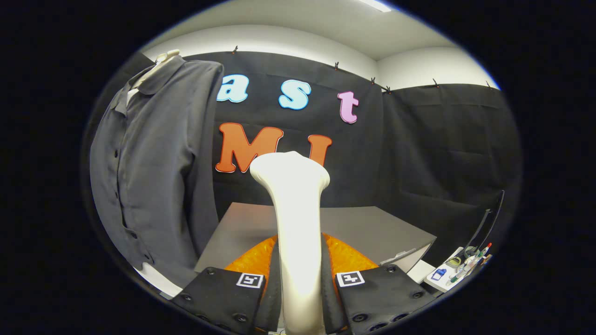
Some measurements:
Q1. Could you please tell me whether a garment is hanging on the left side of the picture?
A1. Yes, there is.

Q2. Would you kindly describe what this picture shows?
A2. A wide-angle view from a gripper shows a pale, long-necked object in front of the camera, a dark grey buttoned garment hanging on the left, a grey table, and colourful letters on a black fabric backdrop.

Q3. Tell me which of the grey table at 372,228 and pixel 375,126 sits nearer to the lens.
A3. grey table at 372,228

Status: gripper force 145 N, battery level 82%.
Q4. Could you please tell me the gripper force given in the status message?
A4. It is 145 N.

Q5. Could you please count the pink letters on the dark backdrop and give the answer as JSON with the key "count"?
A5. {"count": 1}

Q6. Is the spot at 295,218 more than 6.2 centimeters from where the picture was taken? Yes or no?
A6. Yes

